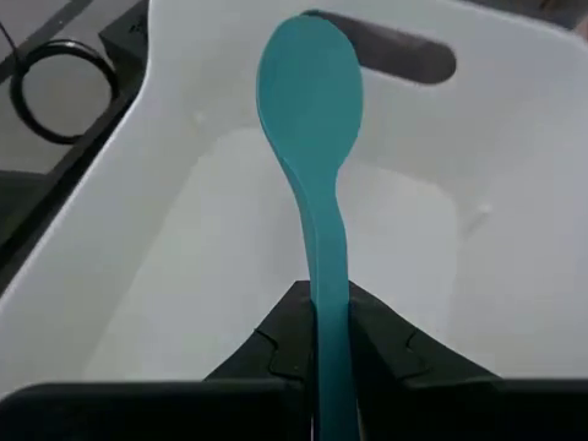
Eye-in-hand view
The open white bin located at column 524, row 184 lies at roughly 143mm from the camera.
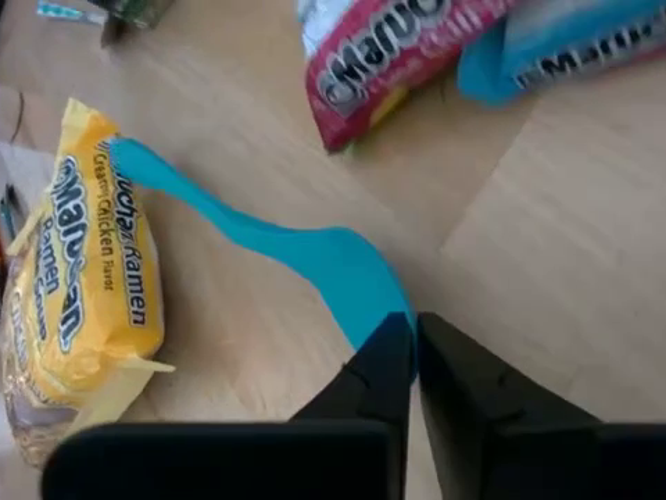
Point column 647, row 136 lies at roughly 90mm from the camera.
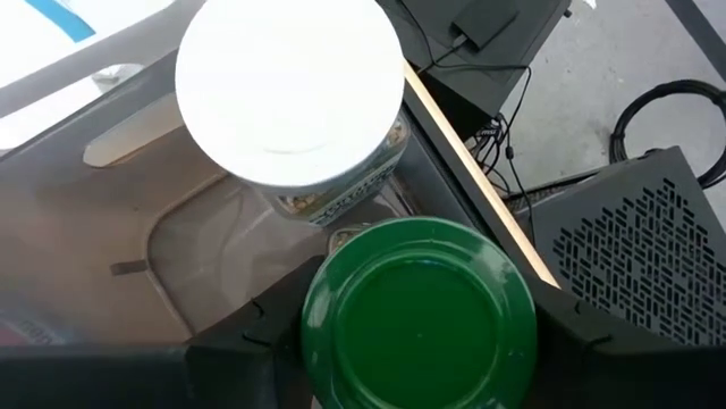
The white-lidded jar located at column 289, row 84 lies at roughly 67mm from the camera.
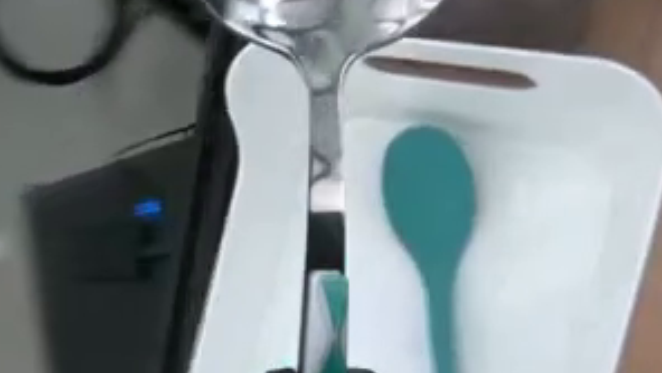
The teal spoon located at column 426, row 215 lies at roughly 292mm from the camera.
